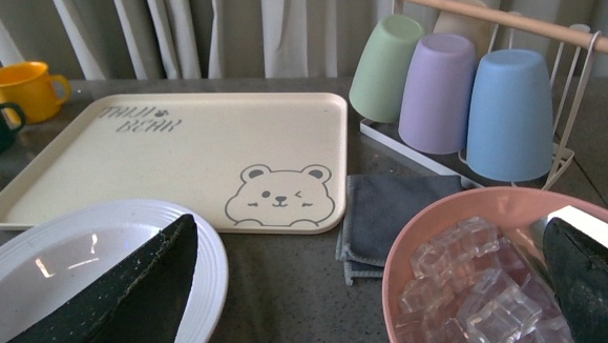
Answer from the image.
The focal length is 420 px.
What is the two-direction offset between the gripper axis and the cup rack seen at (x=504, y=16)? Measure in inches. Right 6.5 inches, down 1.6 inches
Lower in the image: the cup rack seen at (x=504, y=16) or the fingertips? The fingertips
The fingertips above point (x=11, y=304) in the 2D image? Yes
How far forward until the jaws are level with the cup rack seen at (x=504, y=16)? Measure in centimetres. Around 36.0 centimetres
